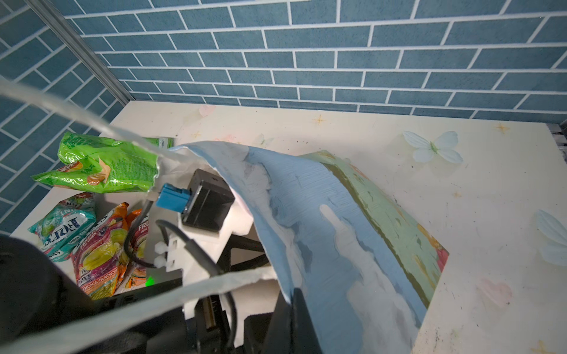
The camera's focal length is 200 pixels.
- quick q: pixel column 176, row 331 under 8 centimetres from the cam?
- nope
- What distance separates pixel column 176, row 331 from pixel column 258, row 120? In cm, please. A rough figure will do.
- approximately 46 centimetres
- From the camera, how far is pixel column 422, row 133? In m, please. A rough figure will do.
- approximately 0.42 metres
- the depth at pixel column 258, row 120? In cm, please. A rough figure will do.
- approximately 52 centimetres
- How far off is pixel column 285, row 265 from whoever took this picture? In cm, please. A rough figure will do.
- approximately 10 centimetres
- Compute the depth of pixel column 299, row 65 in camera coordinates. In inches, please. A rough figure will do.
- approximately 18 inches
